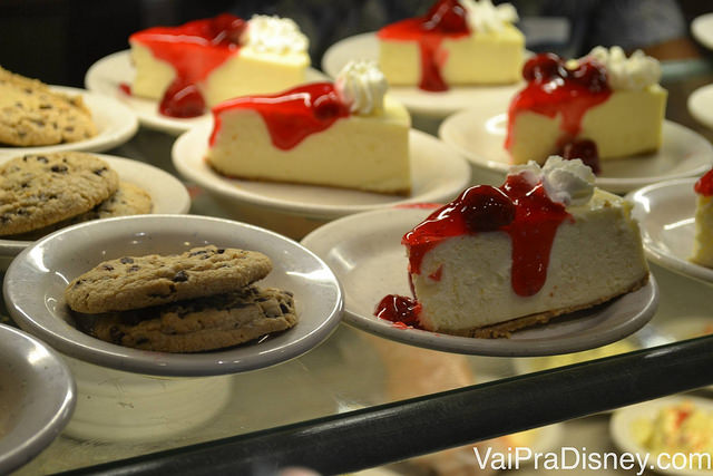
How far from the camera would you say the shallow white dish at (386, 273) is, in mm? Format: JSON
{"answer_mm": 684}
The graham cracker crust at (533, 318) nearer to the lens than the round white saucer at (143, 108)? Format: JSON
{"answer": true}
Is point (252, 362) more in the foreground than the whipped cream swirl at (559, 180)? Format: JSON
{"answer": true}
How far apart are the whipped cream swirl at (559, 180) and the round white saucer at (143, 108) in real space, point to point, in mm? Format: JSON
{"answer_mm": 355}
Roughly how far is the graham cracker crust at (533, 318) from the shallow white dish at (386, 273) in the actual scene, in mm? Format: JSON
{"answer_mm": 78}
